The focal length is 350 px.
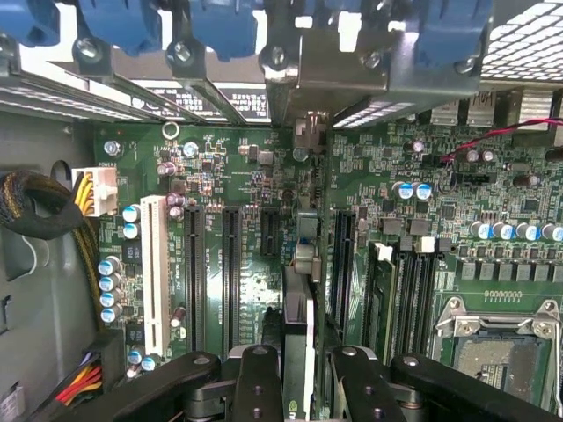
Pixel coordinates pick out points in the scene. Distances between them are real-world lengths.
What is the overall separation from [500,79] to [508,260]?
4.07 inches

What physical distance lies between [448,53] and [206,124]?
5.32 inches

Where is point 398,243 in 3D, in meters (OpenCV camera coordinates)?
(0.061, 0.015, 0.179)

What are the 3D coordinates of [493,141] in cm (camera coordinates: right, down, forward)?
(11.4, -3.9, 18.4)

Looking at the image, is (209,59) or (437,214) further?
(437,214)

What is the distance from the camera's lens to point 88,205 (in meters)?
0.160

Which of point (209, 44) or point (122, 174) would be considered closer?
point (209, 44)

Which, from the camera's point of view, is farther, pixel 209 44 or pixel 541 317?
pixel 541 317

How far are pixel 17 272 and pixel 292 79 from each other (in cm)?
14.0

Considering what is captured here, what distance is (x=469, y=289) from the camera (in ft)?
0.649

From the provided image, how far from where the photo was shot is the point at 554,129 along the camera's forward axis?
157 mm

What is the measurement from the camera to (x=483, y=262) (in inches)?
7.53

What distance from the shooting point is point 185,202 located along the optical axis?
18.5 centimetres

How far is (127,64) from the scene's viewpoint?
0.250 ft

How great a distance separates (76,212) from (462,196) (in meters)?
0.193

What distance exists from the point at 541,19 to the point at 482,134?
106 mm

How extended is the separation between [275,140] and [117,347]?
14.4 centimetres

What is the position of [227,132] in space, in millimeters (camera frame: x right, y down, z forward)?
(-28, -44, 183)

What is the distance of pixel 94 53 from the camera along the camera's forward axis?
0.073 m

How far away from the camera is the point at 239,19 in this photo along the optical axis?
0.063m

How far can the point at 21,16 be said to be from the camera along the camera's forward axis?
6.2 cm
